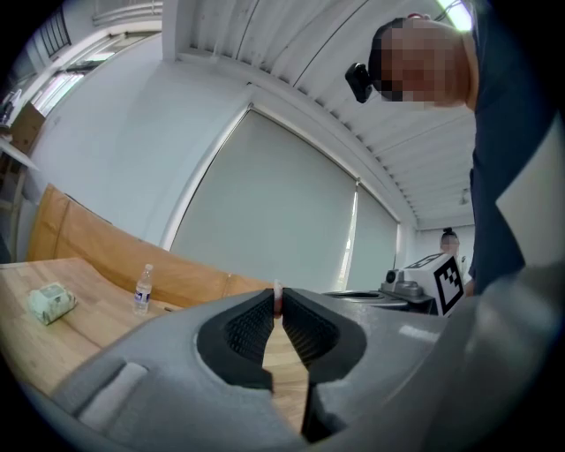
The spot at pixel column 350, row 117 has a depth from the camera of 1.29 metres.
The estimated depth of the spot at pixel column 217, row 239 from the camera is 0.91 metres.
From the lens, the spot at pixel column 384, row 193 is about 1.99 metres away.
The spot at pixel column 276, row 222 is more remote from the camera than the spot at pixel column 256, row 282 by 0.35 metres.
